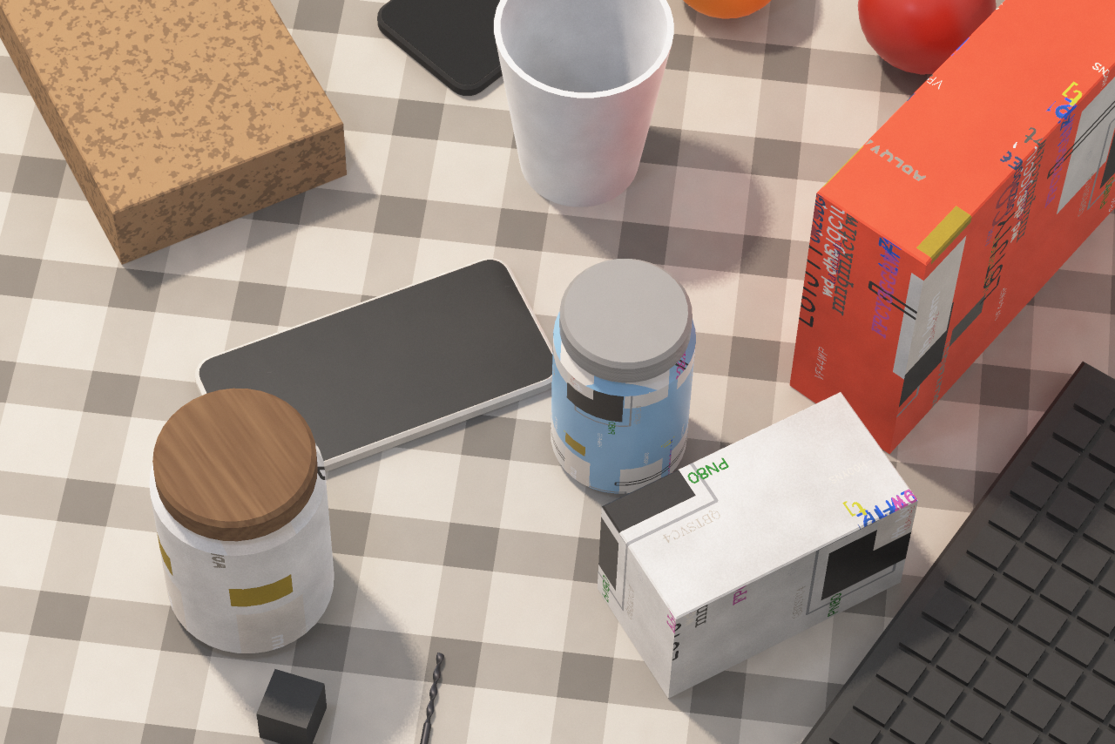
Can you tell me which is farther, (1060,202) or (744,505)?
(1060,202)

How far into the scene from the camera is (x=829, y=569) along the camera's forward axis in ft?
4.654

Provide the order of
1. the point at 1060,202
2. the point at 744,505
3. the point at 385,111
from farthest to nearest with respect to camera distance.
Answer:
the point at 385,111 → the point at 1060,202 → the point at 744,505

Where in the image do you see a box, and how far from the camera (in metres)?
(754,544), 1.396 metres

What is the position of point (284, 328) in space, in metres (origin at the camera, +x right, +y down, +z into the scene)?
(-0.128, -0.021, 1.540)

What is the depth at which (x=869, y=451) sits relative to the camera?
55.97 inches

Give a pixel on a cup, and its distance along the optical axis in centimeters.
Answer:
(582, 57), 157.9 centimeters

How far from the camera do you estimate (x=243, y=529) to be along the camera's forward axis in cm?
135.5

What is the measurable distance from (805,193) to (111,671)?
16.17 inches

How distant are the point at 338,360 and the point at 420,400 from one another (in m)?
0.044

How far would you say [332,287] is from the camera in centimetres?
155.3

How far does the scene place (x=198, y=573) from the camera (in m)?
1.387

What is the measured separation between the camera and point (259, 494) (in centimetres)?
136.0

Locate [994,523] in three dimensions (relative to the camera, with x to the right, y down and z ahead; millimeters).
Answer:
(196, 68, 1470)

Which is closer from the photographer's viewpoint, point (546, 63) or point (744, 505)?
point (744, 505)

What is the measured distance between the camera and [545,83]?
158.5 centimetres

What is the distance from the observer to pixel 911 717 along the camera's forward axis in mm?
1416

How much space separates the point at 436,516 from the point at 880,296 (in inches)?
8.97

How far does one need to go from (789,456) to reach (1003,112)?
175mm
